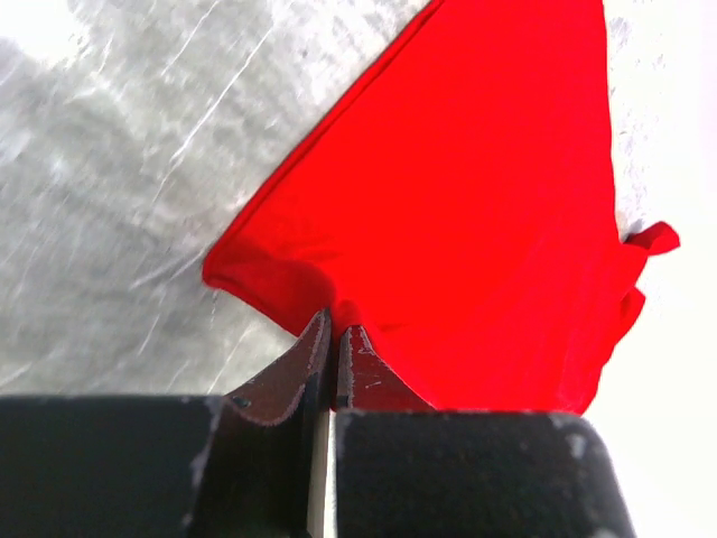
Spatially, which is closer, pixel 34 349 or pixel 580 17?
pixel 34 349

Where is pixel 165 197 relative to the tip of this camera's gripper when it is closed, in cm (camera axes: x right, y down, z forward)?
(-7.6, -4.9, 3.7)

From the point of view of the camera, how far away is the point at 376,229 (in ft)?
0.889

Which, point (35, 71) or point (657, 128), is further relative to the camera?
point (657, 128)

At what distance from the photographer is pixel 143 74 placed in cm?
16.5

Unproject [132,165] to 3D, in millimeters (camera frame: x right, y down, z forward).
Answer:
(-90, -43, 174)

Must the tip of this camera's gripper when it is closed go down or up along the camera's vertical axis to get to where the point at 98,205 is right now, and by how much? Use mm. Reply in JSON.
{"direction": "up", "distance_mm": 44}

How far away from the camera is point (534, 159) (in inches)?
13.88

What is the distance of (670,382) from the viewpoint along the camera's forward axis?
2.756ft

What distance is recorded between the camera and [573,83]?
0.346 metres

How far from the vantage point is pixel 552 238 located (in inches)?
16.38

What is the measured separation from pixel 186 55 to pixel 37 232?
88mm

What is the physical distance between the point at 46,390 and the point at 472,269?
28.2 centimetres

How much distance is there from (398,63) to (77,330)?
0.202 meters

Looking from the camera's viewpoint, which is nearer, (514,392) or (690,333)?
(514,392)

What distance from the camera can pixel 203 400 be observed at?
3.4cm

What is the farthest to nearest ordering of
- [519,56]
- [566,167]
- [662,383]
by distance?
[662,383]
[566,167]
[519,56]

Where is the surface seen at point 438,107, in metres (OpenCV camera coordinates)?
(0.049, -0.099, 0.263)

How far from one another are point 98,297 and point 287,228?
0.304 feet

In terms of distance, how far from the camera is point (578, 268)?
1.564 ft

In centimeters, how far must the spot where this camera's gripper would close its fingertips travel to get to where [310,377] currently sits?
5.9

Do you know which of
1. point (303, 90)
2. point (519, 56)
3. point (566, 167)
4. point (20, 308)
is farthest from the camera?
point (566, 167)

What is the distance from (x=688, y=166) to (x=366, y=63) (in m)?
0.512

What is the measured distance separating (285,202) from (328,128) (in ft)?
0.144

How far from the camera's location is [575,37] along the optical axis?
325 millimetres

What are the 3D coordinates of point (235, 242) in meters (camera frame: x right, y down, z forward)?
(-0.059, -0.014, 0.213)

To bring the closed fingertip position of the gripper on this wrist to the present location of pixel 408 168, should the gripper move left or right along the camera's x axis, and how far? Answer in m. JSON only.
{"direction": "right", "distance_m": 0.037}
